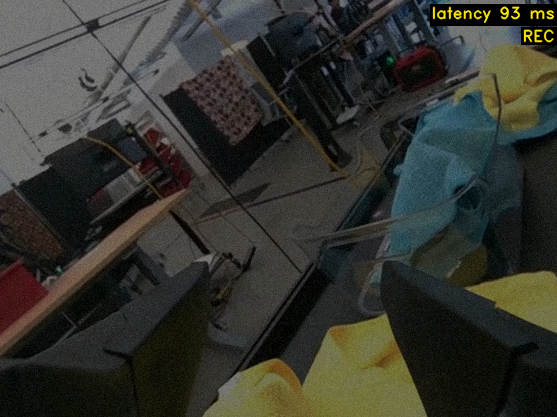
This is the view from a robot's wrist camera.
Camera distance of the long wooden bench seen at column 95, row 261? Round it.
154 centimeters.
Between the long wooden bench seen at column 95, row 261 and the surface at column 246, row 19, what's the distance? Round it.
340 centimeters.
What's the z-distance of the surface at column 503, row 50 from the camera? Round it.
51 centimeters.
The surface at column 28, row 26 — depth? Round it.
342 centimeters.
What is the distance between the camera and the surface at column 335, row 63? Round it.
384 centimeters.
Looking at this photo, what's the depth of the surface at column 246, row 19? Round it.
404 centimeters.
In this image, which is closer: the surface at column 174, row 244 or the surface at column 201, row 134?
The surface at column 174, row 244.
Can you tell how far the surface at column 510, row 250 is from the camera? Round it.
31 centimeters.
